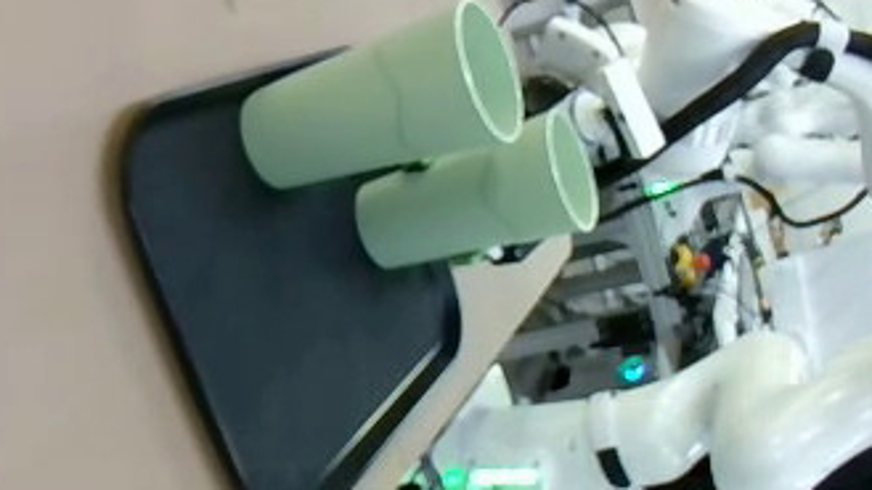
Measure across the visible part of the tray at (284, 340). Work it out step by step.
True span ≈ 25.6 cm
Opposite edges: (215, 89), (373, 451)
Span in the image = √((373 - 215)² + (451 - 89)²) = 395 px
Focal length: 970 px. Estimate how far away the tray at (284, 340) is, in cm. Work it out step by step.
Depth = focal length × true span / span in the image = 970 × 25.6 / 395 = 62.9 cm
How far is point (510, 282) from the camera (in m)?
0.959
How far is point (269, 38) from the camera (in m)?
0.648
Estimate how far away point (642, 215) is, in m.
2.382
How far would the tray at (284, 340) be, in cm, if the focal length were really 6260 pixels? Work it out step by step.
Depth = focal length × true span / span in the image = 6260 × 25.6 / 395 = 405.7 cm
